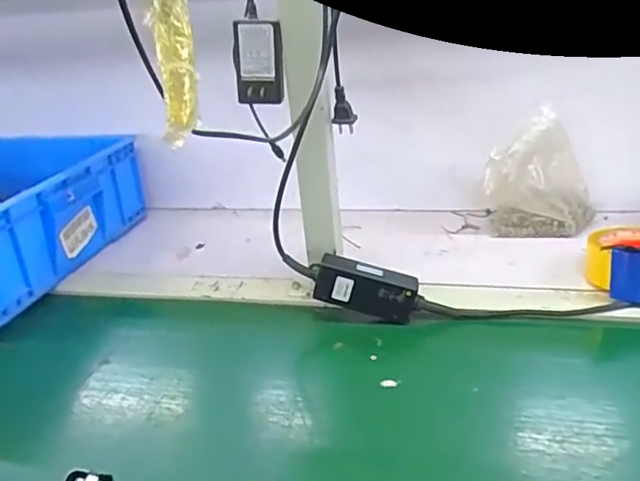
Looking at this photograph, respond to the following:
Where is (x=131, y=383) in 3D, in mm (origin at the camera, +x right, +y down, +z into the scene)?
(-201, 152, 629)

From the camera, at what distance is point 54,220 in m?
0.82

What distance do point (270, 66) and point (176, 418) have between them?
0.37 m

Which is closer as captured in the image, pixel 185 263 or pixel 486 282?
pixel 486 282

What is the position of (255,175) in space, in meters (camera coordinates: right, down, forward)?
(-0.117, -0.117, 1.070)

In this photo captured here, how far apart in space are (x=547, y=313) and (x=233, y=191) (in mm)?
604

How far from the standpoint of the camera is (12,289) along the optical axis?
0.75 m

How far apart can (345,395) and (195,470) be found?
0.515ft

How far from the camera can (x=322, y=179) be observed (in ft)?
2.20

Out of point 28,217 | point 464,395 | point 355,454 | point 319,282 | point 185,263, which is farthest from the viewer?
point 185,263

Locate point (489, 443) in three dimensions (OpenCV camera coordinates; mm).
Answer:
(152, 181, 525)

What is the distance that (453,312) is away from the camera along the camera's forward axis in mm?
678

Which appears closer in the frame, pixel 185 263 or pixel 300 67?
pixel 300 67

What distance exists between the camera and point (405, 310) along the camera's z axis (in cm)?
67.5

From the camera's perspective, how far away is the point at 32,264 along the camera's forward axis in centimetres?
78.5

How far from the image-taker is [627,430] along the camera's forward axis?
1.700 feet

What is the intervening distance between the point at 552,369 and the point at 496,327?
8.2 centimetres

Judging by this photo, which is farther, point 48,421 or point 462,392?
point 48,421

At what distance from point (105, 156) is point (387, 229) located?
1.502 feet

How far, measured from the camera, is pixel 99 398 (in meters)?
0.61

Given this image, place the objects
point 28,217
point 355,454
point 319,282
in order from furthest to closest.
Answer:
1. point 28,217
2. point 319,282
3. point 355,454

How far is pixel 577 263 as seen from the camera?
75.4 cm

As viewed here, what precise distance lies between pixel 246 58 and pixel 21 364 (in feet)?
1.71
